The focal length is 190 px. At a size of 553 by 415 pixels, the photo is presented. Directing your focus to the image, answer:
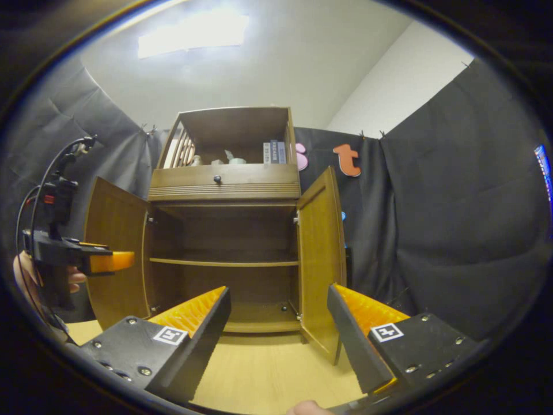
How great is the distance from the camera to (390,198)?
3.618 ft

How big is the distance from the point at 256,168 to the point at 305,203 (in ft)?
0.74

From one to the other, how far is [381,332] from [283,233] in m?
0.85

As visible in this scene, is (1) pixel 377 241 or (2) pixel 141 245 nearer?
(2) pixel 141 245

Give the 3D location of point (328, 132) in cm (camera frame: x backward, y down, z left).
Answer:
(-135.5, -69.9, -41.9)

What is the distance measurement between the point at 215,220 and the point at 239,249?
19.6 centimetres

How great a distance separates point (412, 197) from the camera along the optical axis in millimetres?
941

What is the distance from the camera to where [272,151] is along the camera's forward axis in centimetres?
94.9

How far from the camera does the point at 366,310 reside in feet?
0.34

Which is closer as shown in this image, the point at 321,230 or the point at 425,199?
the point at 321,230

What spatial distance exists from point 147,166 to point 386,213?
1557 mm

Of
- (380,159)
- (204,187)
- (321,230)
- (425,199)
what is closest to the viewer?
(321,230)

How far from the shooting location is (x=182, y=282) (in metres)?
0.74

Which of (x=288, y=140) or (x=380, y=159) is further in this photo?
(x=380, y=159)

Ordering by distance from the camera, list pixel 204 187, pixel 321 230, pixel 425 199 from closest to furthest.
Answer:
pixel 321 230, pixel 204 187, pixel 425 199

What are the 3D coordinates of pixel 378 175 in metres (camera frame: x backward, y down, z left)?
(-1.170, -0.266, -0.731)

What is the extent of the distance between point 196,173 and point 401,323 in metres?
0.66

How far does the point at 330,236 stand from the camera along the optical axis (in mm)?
356

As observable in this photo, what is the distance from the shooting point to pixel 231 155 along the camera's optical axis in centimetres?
88.9

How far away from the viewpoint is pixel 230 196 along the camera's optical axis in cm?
57.2

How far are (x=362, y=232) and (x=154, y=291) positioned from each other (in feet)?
3.63

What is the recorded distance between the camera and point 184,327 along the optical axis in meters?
0.08

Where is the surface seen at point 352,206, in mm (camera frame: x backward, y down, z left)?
(-1080, -8, -475)
